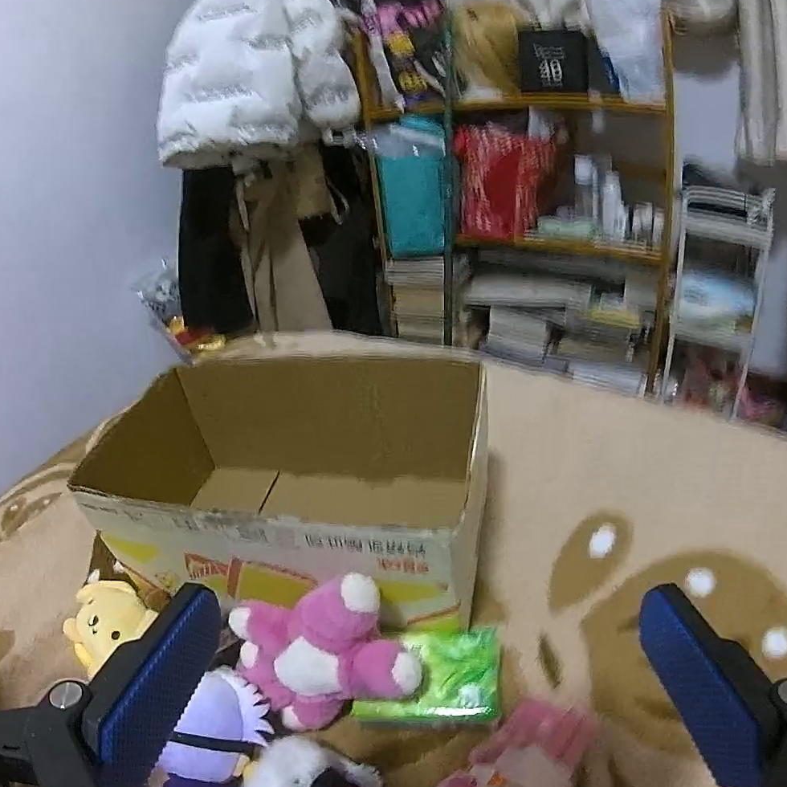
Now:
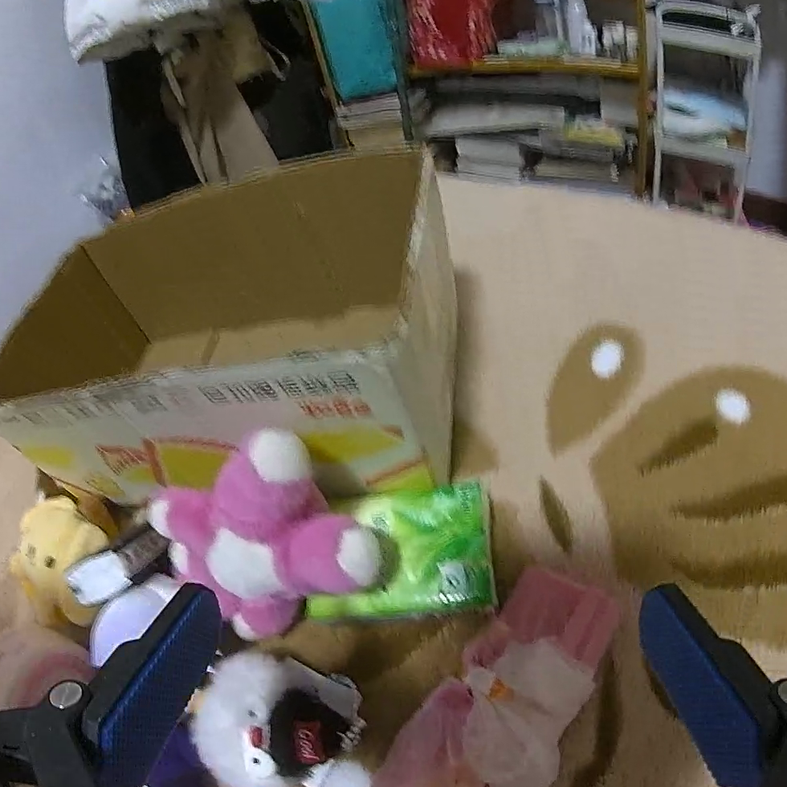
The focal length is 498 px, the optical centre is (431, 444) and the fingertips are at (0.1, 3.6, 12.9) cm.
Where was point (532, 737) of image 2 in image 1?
out of view
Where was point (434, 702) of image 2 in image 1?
out of view
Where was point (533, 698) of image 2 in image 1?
[523, 786]
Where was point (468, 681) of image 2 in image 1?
[473, 772]
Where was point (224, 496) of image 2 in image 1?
[310, 616]
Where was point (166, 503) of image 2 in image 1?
[247, 611]
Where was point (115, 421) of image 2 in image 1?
[214, 539]
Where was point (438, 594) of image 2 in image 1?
[456, 708]
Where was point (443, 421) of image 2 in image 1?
[470, 580]
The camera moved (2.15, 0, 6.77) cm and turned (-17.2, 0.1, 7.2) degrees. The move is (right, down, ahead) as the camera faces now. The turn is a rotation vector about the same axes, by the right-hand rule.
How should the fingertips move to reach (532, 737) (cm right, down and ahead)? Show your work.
Same point in image 1: out of view, so can't triangulate
Estimated depth ≈ 14.7 cm
Right of the camera ≈ 3.5 cm
Down from the camera ≈ 10.1 cm
From the fingertips = (right, down, depth) − fingertips = (3.5, 10.1, 14.7) − (0.1, 3.6, 12.9) = (3.4, 6.5, 1.8) cm
Between the fingers? no
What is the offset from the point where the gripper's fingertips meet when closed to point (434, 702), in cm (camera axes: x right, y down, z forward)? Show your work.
Same point in image 1: out of view, so can't triangulate
Estimated depth ≈ 16.6 cm
Right of the camera ≈ 0.1 cm
Down from the camera ≈ 9.5 cm
From the fingertips = (right, down, depth) − fingertips = (0.1, 9.5, 16.6) − (0.1, 3.6, 12.9) = (0.0, 5.9, 3.7) cm
Between the fingers? no
